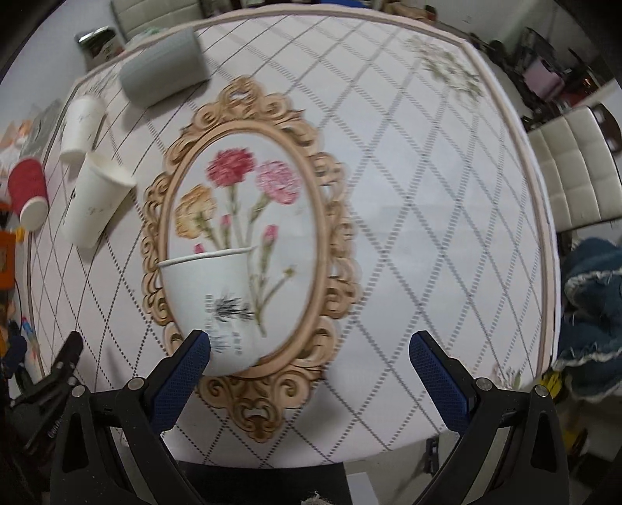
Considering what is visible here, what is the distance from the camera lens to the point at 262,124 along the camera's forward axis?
8.55 inches

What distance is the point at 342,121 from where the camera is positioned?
22.3 cm

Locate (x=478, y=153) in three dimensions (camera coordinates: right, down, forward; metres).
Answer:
(0.224, -0.147, 0.233)

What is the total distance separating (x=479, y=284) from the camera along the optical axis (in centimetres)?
22.0

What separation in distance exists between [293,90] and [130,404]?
0.302m

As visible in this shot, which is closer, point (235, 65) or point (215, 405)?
point (215, 405)

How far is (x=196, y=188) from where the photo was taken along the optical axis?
209 mm

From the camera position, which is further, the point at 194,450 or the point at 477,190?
the point at 477,190

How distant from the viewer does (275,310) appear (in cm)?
20.5

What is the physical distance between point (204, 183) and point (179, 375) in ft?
0.614

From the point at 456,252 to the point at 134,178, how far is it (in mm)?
365

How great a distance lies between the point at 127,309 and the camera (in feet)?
0.645

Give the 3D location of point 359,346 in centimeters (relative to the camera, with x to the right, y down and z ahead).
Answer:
(4.5, 7.5, 20.7)

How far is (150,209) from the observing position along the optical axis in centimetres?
20.5

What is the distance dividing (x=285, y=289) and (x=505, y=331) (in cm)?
27.8

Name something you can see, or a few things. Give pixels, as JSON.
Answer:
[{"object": "upright paper cup", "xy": [212, 299]}]

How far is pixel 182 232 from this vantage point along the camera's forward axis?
206 millimetres
